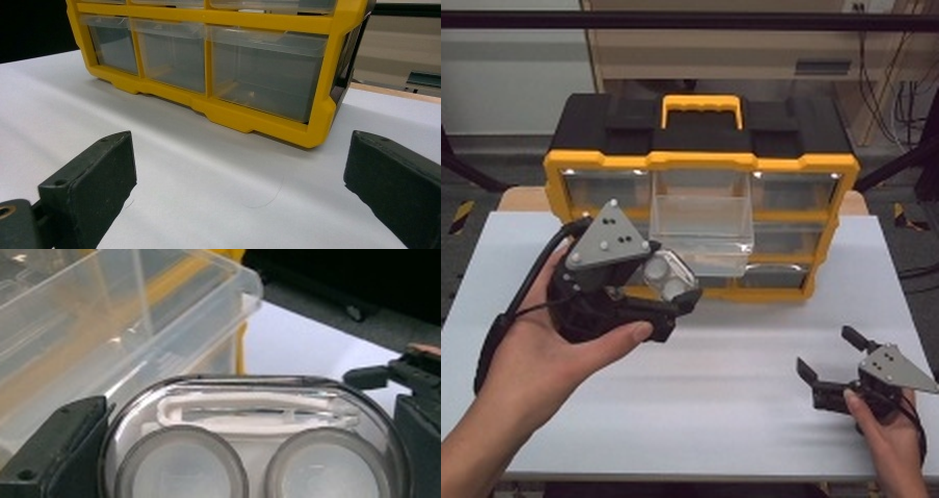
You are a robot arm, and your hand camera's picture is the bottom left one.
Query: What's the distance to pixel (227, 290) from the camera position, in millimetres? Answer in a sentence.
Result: Pixel (227, 290) lies at roughly 184 mm from the camera.
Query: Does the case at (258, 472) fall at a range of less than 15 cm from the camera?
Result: yep
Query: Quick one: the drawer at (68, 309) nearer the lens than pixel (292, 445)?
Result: nope
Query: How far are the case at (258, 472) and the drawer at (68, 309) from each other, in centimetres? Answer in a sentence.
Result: The case at (258, 472) and the drawer at (68, 309) are 16 cm apart.
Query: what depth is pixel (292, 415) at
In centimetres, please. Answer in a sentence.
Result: Pixel (292, 415) sits 8 cm from the camera.
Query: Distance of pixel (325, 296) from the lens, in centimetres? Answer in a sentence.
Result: The depth of pixel (325, 296) is 163 cm.
